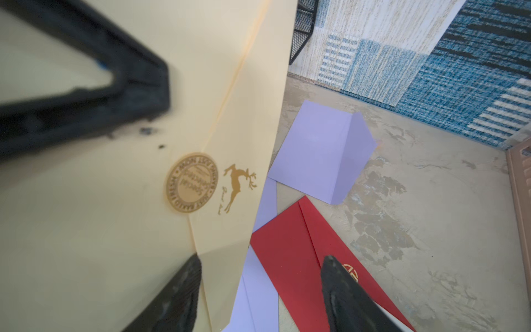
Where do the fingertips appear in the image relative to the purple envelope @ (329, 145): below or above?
In the image, the fingertips are below the purple envelope @ (329, 145).
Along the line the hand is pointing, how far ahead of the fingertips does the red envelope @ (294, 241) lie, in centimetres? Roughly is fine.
The red envelope @ (294, 241) is 13 cm ahead.
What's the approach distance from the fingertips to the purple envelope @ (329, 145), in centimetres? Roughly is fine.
28 cm along the approach axis.
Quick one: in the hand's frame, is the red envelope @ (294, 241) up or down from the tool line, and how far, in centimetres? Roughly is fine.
Shift 12 cm down.
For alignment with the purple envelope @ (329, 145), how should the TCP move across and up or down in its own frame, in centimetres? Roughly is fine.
It's 13 cm right and 5 cm down.
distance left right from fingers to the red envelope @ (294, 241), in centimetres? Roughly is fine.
Best guess: 4 cm right.
